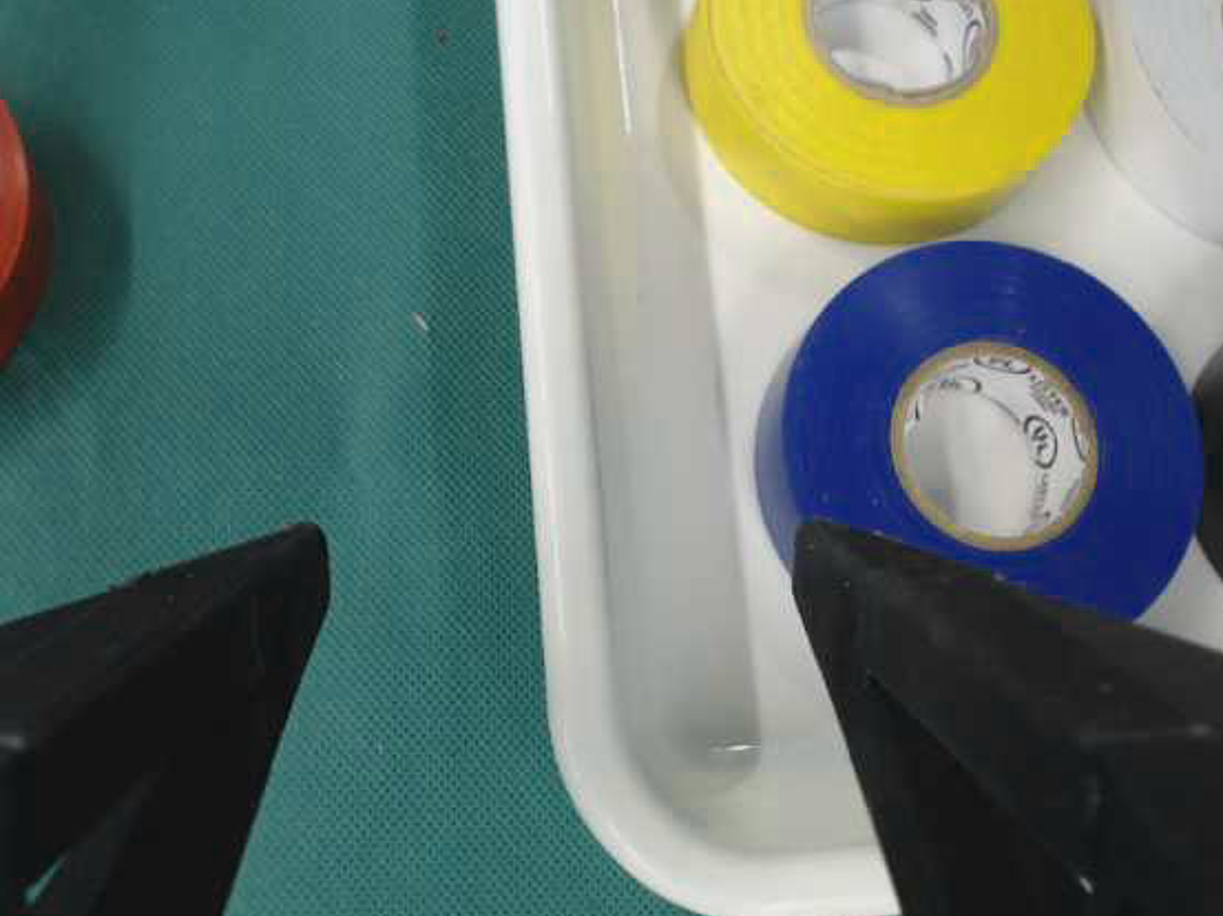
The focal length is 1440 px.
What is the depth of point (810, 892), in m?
0.203
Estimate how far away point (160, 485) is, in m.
0.249
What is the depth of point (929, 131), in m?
0.259
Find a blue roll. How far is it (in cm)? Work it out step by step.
Position in the image: (830, 425)
Endpoints: (800, 347), (1199, 471)
Span in pixels = sqrt((1199 - 800)^2 + (471 - 347)^2) = 418 px
Real span ≈ 7.3 cm
Depth = focal length * real span / span in pixels = 1440 * 7.3 / 418 = 25.1 cm
